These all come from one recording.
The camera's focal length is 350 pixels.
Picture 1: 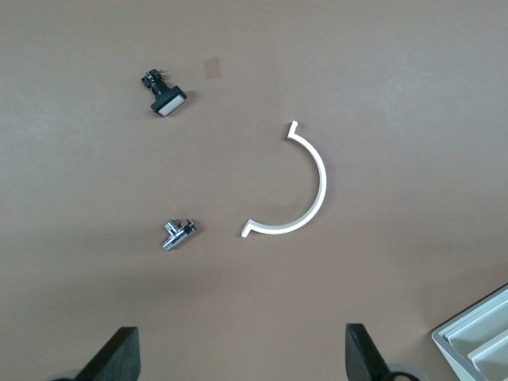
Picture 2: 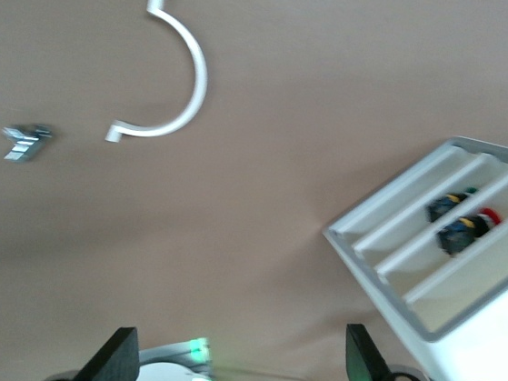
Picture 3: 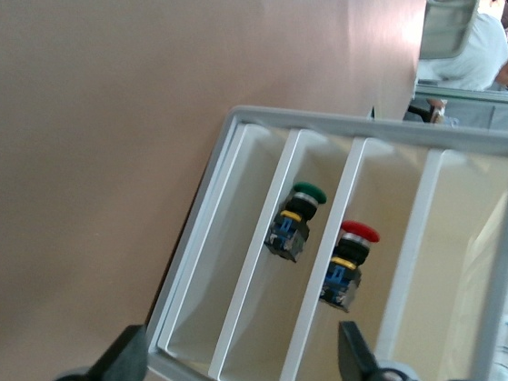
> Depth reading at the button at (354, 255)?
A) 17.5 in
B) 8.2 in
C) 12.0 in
C)
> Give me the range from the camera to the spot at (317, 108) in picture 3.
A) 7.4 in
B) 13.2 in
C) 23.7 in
C)
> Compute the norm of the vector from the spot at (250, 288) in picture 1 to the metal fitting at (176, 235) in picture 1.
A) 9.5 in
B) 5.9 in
B)
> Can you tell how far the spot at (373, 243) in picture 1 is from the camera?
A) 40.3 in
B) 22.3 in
B)
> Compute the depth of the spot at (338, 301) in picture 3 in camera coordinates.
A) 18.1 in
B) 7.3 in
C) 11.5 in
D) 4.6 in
C)
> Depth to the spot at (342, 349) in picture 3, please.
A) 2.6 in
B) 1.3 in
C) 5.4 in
C)
